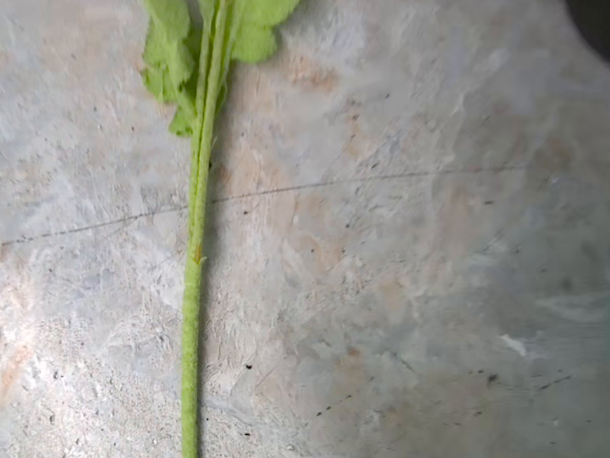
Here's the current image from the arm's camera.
What is the distance between the camera and the table @ <496, 282> (inches)? A rough figure will do. 9
Give the depth of the yellow spray stem @ <194, 356> relative to the camera. Answer in inches. A rough figure will do. 7
Find the distance between the spot at <563, 371> and the camera. Answer in inches. A rough figure will do. 8
Report the depth value at the spot at <571, 87>. Answer in inches. A rough figure will do. 10
I'd like the distance from the camera to the spot at <31, 47>. Answer in inches. A rough figure will do. 9
Give the depth of the spot at <330, 159> relative to the camera. Answer in inches. A rough figure will do. 9
